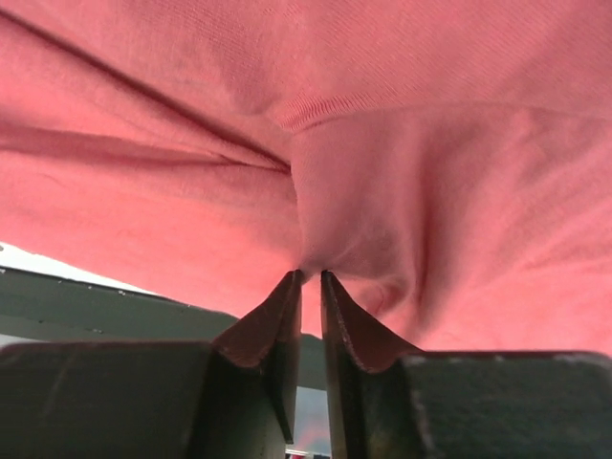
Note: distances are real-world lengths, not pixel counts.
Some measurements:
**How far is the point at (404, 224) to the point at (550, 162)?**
~47 mm.

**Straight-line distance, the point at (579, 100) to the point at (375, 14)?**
~55 mm.

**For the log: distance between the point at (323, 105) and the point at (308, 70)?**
~10 mm.

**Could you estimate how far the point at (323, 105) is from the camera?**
~98 mm.

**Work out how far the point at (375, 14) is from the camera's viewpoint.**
~79 mm.

